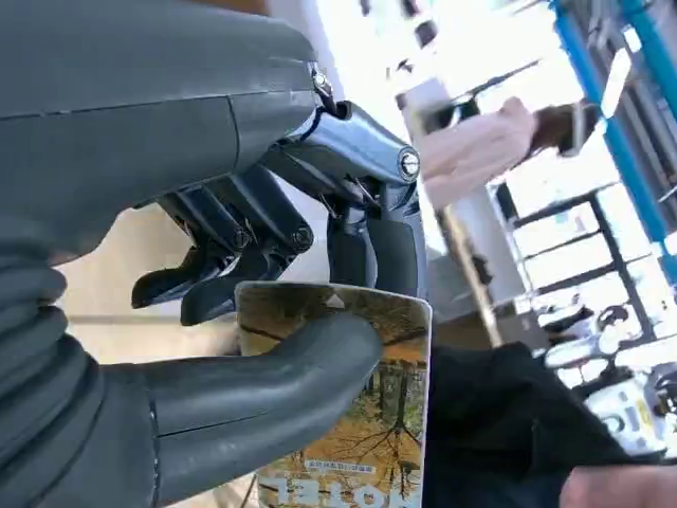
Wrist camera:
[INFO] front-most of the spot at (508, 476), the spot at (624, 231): the spot at (508, 476)
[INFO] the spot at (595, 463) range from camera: 65 centimeters
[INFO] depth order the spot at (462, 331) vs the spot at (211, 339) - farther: the spot at (462, 331)
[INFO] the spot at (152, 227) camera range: 48 centimeters
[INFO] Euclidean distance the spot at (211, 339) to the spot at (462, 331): 215 centimeters
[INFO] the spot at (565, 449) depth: 66 centimeters
